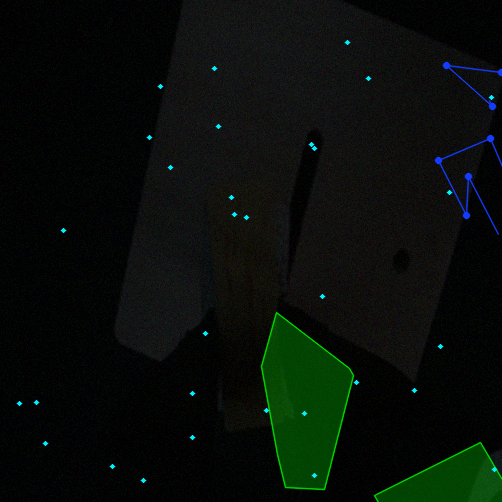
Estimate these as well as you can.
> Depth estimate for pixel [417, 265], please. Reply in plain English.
About 198 mm from the camera.
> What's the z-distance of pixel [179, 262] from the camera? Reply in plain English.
203 mm from the camera.
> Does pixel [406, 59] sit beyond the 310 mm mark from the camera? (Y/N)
N
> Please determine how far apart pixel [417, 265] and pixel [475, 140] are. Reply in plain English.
57 mm
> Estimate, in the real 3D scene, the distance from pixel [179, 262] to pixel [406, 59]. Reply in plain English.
Somewhere around 145 mm.
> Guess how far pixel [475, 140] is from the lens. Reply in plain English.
I'd say 194 mm.
